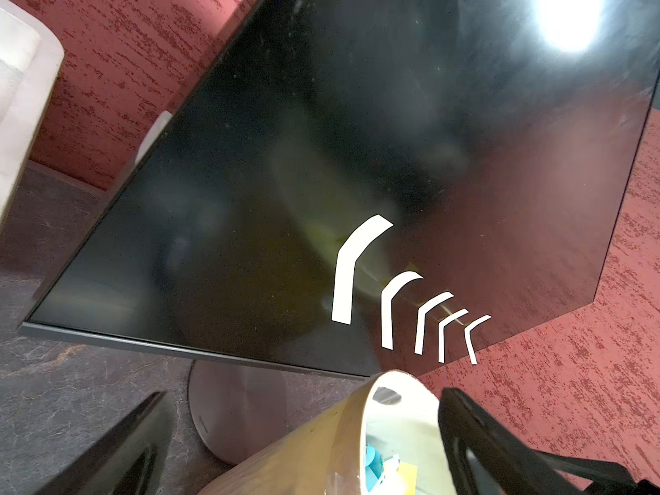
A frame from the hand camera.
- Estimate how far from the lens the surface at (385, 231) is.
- 0.188m
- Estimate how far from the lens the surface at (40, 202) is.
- 0.380m
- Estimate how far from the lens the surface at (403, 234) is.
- 0.196m
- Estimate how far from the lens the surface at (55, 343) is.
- 0.311m
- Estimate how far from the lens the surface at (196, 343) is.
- 0.231m
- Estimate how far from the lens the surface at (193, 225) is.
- 0.138m
